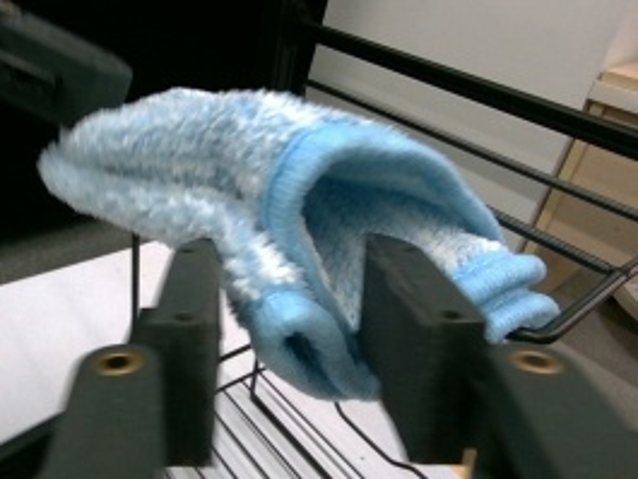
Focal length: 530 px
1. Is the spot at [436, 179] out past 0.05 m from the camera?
yes
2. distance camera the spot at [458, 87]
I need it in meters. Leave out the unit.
1.106
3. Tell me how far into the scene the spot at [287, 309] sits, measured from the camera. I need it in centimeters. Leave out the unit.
11.0
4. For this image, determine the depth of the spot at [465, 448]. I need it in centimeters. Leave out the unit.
8.0
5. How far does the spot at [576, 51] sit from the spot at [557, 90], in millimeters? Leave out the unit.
86
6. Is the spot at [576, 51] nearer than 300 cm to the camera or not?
yes
